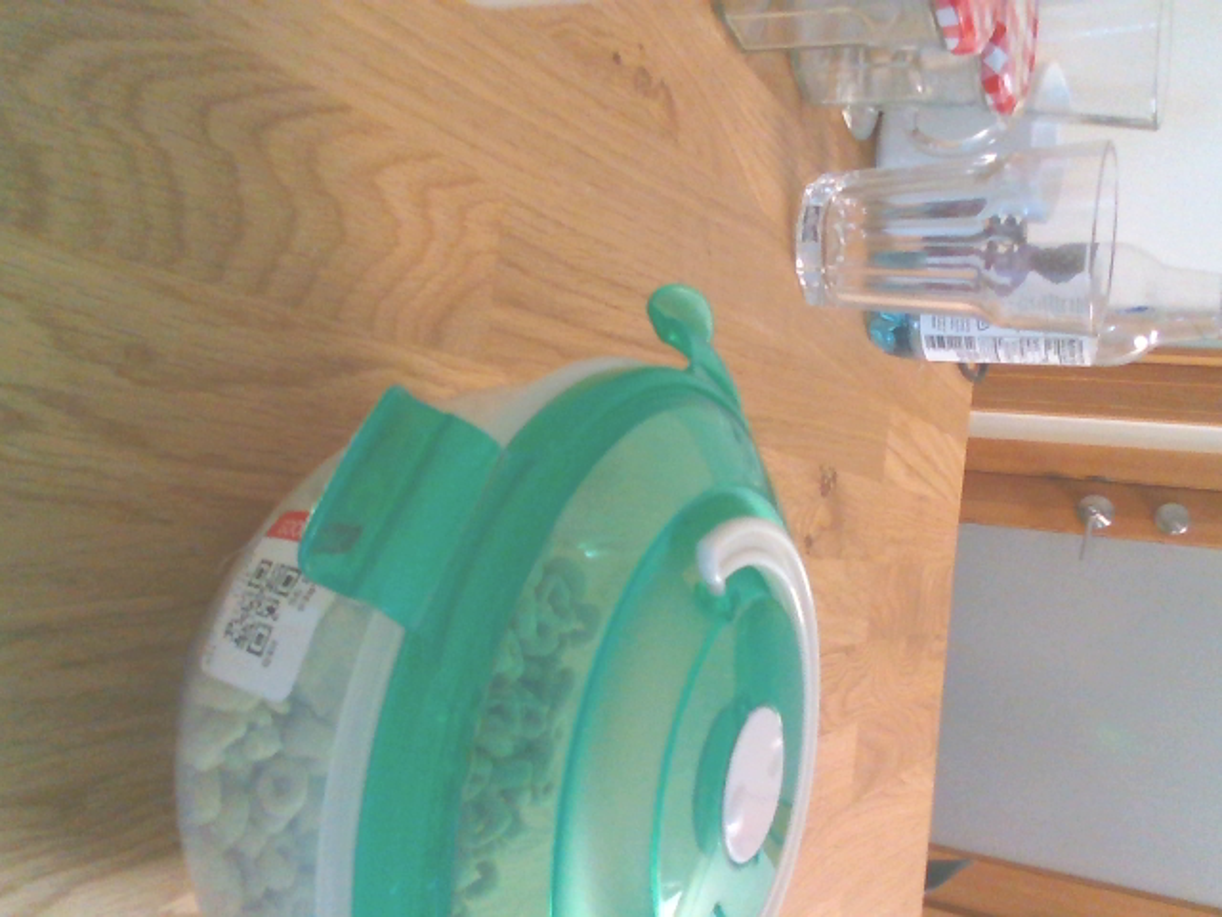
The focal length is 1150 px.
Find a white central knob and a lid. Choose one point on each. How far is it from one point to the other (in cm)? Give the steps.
White central knob: pixel (757, 763), depth ≈ 21.6 cm
Lid: pixel (596, 740), depth ≈ 17.8 cm
Gap across the image ≈ 3.2 cm
Depth gap = 21.6 - 17.8 = 3.8 cm
Straight-line distance = √(gap across the image² + depth gap²) = √(3.2² + 3.8²) = 5.0 cm
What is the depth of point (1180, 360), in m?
1.986
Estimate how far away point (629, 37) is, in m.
0.395
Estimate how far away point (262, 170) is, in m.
0.263
